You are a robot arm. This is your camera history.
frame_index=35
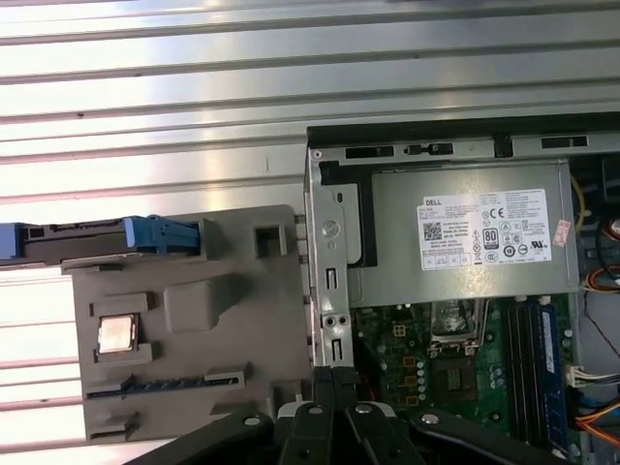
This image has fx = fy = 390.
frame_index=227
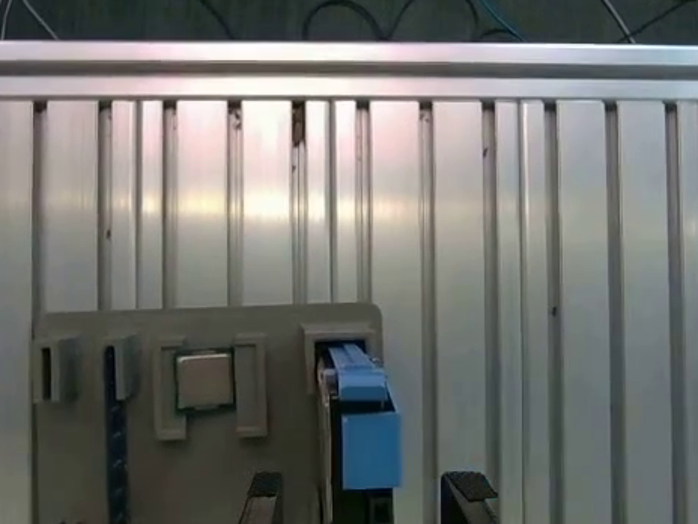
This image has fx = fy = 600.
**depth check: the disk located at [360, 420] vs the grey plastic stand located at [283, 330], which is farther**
grey plastic stand

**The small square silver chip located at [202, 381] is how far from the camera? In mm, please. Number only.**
343

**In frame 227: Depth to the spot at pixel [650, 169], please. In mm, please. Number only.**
387

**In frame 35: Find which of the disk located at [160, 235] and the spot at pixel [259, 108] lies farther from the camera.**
spot at pixel [259, 108]

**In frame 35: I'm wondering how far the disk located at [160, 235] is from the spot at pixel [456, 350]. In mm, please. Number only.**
281

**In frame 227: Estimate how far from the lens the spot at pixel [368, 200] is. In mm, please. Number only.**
376

